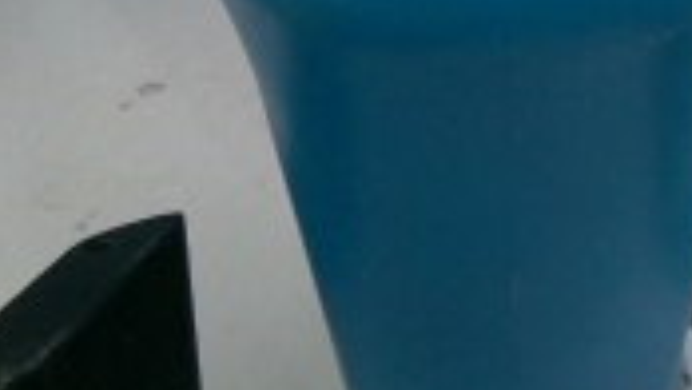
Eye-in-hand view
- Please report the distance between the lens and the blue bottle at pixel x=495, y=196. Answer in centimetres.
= 6.6
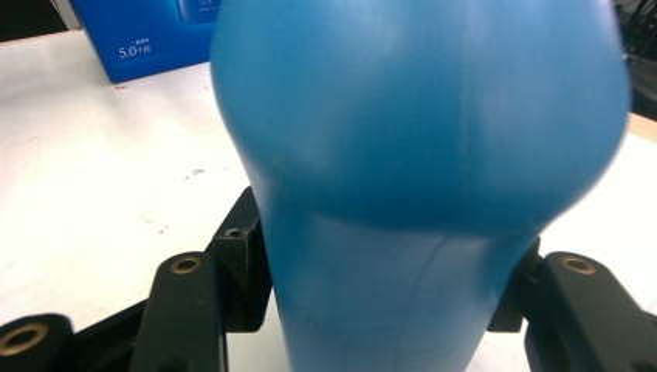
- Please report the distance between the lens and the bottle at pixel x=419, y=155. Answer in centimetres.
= 4.0
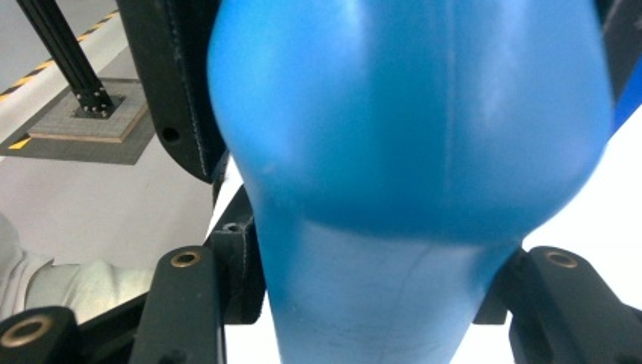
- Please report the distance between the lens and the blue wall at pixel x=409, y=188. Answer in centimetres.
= 4.3
